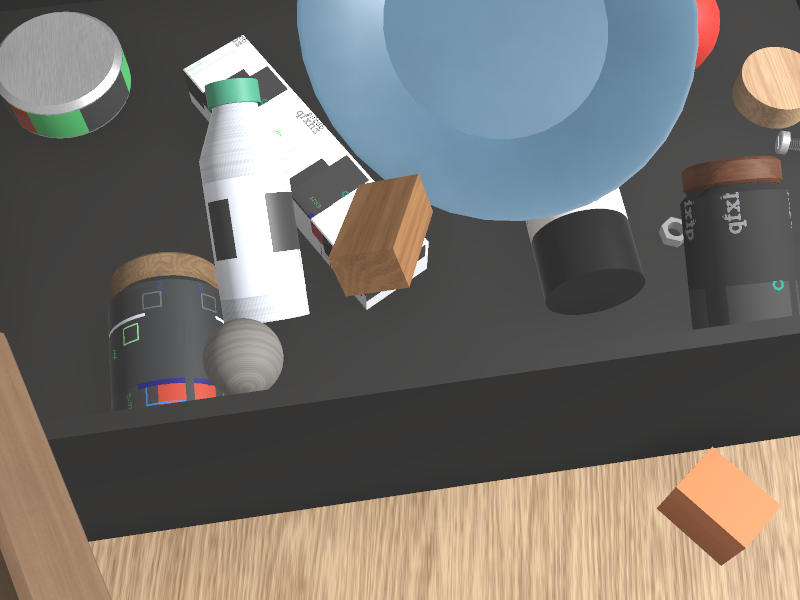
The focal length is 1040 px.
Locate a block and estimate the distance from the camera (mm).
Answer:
(381, 236), 508 mm

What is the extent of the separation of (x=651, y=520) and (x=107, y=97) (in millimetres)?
433

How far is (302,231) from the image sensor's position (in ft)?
2.176

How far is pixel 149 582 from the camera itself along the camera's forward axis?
0.574 metres

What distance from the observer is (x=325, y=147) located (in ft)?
2.142

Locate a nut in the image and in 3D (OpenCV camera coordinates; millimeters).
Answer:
[668, 236], at (171, -40, 659)

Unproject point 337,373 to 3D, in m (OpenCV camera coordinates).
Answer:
(-0.038, 0.044, 0.625)

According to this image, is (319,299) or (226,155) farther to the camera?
(319,299)

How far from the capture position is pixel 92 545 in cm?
58.2

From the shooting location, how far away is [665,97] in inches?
22.92

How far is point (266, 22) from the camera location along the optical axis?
29.22 inches

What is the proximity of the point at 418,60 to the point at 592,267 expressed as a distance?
0.152m

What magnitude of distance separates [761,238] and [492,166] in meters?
0.157

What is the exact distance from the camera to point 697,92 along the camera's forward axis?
2.358 feet

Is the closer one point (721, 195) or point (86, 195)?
point (721, 195)

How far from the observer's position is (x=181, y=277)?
58.3 centimetres

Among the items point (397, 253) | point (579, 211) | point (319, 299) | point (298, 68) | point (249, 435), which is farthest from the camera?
point (298, 68)

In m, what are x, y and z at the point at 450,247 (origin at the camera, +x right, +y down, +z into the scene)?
(0.032, -0.034, 0.664)

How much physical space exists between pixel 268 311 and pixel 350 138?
10.4cm
